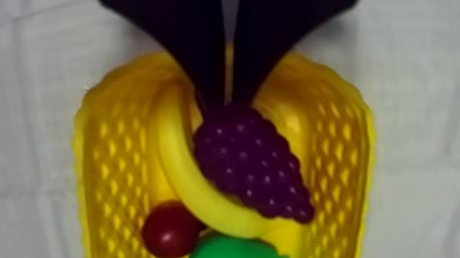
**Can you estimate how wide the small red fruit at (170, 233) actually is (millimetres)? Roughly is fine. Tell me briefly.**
The small red fruit at (170, 233) measures 44 millimeters across.

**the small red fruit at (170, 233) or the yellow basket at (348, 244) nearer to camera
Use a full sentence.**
Of the small red fruit at (170, 233) and the yellow basket at (348, 244), the lower depth value goes to the yellow basket.

